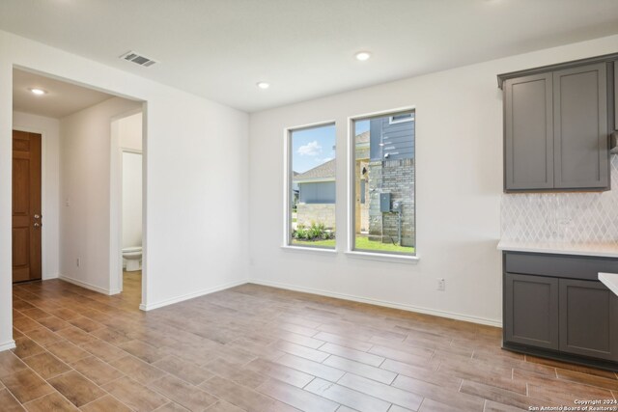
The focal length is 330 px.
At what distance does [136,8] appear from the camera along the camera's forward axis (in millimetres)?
2479

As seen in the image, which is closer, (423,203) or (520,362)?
(520,362)

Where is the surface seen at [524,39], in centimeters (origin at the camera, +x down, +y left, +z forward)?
(-147, -190, 292)

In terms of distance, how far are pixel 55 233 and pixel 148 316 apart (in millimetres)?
3230

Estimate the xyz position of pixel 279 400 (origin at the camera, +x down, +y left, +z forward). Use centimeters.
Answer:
(123, 19, 209)

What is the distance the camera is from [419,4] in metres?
2.43

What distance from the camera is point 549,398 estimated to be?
2.11 m

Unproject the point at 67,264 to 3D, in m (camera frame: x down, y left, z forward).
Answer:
(0.96, 3.95, 5.42)

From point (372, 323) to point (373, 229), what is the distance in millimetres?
1262

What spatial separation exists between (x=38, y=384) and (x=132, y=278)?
3.52m

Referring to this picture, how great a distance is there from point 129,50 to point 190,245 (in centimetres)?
237

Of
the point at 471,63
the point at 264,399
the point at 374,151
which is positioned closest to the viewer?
the point at 264,399

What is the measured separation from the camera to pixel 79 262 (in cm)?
514

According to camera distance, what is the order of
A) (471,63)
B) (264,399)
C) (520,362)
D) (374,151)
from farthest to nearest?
(374,151) > (471,63) > (520,362) > (264,399)

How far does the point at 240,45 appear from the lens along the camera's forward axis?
10.1ft

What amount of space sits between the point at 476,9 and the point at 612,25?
1.24 m

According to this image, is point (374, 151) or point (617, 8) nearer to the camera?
point (617, 8)

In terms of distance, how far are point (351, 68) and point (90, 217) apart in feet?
14.1

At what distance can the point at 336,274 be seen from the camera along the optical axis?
441 centimetres

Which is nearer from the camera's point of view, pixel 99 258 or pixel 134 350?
pixel 134 350

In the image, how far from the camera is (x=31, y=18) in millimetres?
2607

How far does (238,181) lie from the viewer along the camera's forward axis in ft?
16.9

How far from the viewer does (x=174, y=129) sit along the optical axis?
4.21m
